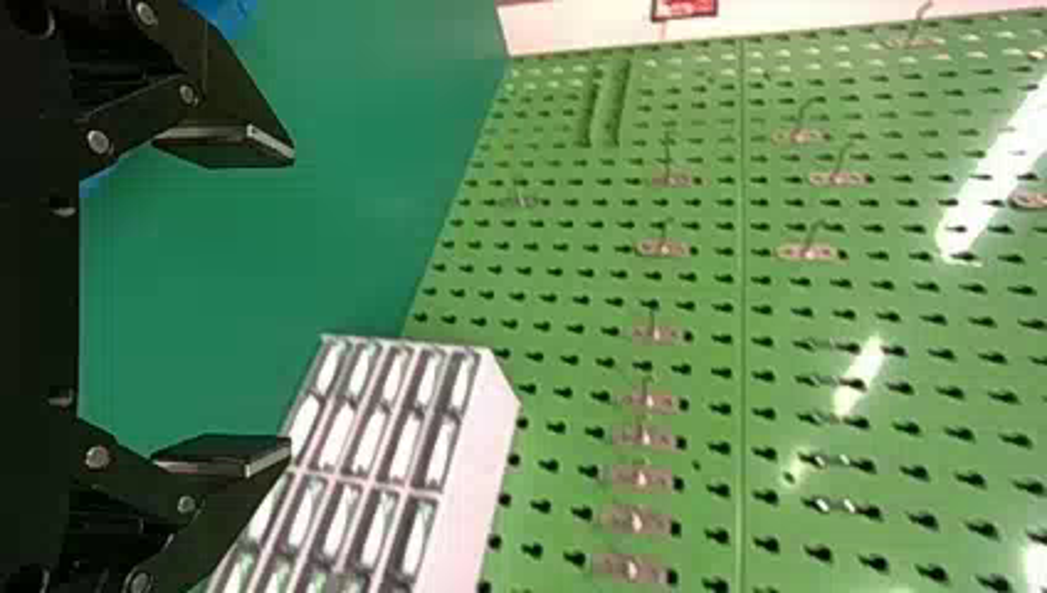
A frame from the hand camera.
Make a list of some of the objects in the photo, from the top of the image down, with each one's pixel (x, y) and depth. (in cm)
- metal pegboard hook: [798, 132]; 88.9 cm
- metal pegboard hook: [838, 176]; 81.4 cm
- metal pegboard hook: [667, 176]; 89.2 cm
- metal pegboard hook: [517, 198]; 94.6 cm
- metal pegboard hook: [663, 245]; 80.9 cm
- metal pegboard hook: [808, 250]; 75.0 cm
- green pegboard: [764, 315]; 71.2 cm
- metal pegboard hook: [650, 332]; 73.4 cm
- metal pegboard hook: [628, 468]; 63.5 cm
- white compartment box: [393, 478]; 52.8 cm
- metal pegboard hook: [618, 517]; 60.7 cm

